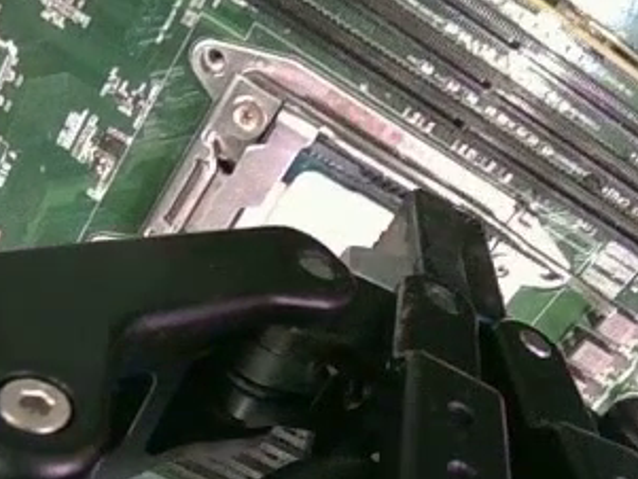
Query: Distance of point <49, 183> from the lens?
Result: 20.6cm
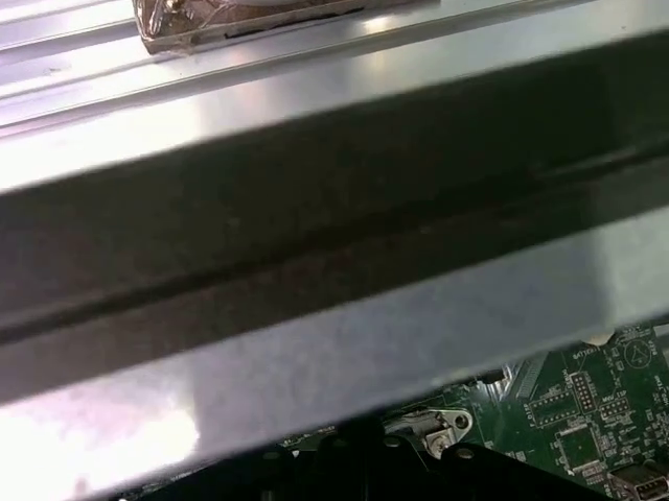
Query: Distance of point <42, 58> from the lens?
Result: 20.8cm
